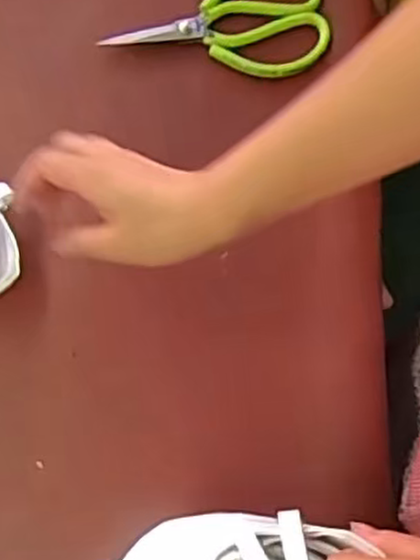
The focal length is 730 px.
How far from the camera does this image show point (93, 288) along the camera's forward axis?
58.6 cm

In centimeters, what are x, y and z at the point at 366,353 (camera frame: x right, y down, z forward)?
(12.9, 6.2, 61.6)

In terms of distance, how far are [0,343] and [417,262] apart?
3.198ft

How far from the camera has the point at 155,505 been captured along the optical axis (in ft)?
1.882

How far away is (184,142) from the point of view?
65.5 centimetres

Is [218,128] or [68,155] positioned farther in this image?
[218,128]

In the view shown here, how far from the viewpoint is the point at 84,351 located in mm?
586

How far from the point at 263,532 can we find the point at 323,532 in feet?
0.122

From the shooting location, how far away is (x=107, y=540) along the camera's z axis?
56.4cm

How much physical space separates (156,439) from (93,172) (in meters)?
0.228

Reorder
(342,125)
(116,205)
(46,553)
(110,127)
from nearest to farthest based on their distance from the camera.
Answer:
(342,125), (116,205), (46,553), (110,127)

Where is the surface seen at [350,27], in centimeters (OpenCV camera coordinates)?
(11.8, -21.2, 66.0)

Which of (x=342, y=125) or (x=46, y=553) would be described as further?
(x=46, y=553)

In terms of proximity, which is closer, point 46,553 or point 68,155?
point 68,155

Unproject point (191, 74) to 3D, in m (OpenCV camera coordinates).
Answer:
(-0.018, -0.176, 0.651)

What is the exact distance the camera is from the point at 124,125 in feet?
2.126

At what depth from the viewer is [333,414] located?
0.606m

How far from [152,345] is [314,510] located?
18.7 cm

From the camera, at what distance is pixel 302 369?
609 millimetres

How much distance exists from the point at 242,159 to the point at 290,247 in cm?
16.4

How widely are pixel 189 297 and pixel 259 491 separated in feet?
0.553

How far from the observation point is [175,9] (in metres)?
0.667

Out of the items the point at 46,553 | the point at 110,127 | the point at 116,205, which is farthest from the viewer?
the point at 110,127
